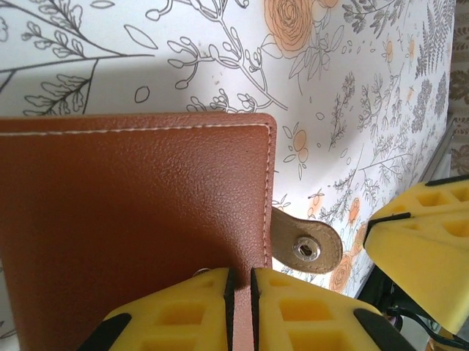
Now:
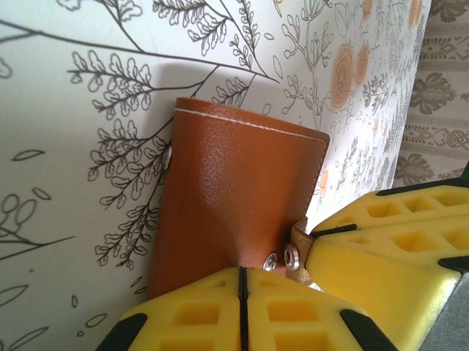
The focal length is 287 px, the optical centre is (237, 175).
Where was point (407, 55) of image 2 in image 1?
out of view
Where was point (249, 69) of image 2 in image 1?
[81, 57]
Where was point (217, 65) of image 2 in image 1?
[12, 71]
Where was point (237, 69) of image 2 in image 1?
[56, 65]
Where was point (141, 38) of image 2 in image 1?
out of view
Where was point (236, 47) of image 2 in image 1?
[38, 38]
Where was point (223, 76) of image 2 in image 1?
[33, 80]
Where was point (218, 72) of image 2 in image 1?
[20, 78]
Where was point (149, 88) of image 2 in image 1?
out of view
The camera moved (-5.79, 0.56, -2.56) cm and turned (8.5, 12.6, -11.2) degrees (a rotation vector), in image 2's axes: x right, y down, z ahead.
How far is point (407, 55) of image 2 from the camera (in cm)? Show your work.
In image 1: out of view, so can't triangulate
Depth by eye ~ 34.0 cm
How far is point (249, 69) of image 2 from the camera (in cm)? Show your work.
In image 1: (81, 57)
Lens distortion: small
Without the rotation = (81, 57) rotated by (-8.5, -12.6, 11.2) degrees = (26, 55)
Shift in x = 26 - 249 = -223 px
Pixels from centre = 26 - 237 = -211 px
Depth = (focal length * move right - pixels from centre * move ahead) / shift = (287 * (-5.79) - (-211) * (-2.56)) / (-223) = (-1661.73 - 540.16) / (-223) = -2201.89 / (-223) = 9.9 cm
